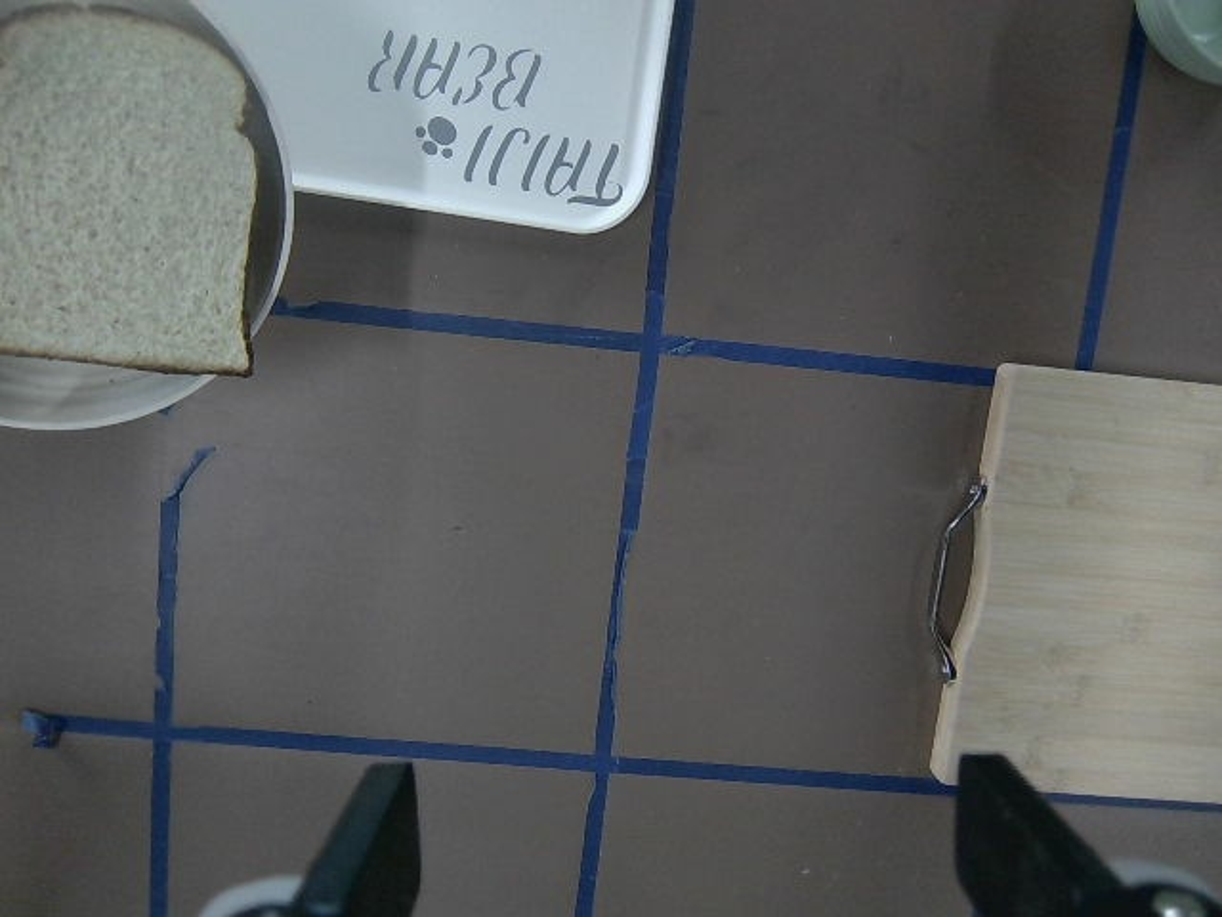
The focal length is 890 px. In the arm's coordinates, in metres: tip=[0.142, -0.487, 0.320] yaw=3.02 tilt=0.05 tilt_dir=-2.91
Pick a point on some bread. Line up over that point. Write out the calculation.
Bread: at (125, 151)
Where the gripper would land: (608, 511)
Gap right in the image ≈ -0.185 m
Gap up in the image ≈ 0.162 m
Image right, in the arm's axes = (cos(yaw), sin(yaw)) = (cos(3.02), sin(3.02)) = (-0.993, 0.121)
Image up, in the arm's axes = (-sin(yaw), cos(yaw)) = (-0.121, -0.993)
Move = gap right × image right + gap up × image up = -0.185 × (-0.993, 0.121) + 0.162 × (-0.121, -0.993) = (0.164, -0.183) m
New position = tip + move = (0.142, -0.487) + (0.164, -0.183) = (0.306, -0.670) m
Length of the move = √(0.164² + (-0.183)²) = 0.246 m
Lined up already (within 0.02 m)? 0.246 ≥ 0.02, so no
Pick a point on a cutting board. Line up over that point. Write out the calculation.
Cutting board: at (1089, 640)
Where the gripper would land: (608, 511)
Gap right in the image ≈ 0.262 m
Gap up in the image ≈ -0.077 m
Image right, in the arm's axes = (cos(yaw), sin(yaw)) = (cos(3.02), sin(3.02)) = (-0.993, 0.121)
Image up, in the arm's axes = (-sin(yaw), cos(yaw)) = (-0.121, -0.993)
Move = gap right × image right + gap up × image up = 0.262 × (-0.993, 0.121) + (-0.077) × (-0.121, -0.993) = (-0.251, 0.108) m
New position = tip + move = (0.142, -0.487) + (-0.251, 0.108) = (-0.109, -0.379) m
Length of the move = √((-0.251)² + 0.108²) = 0.273 m
Lined up already (within 0.02 m)? 0.273 ≥ 0.02, so no
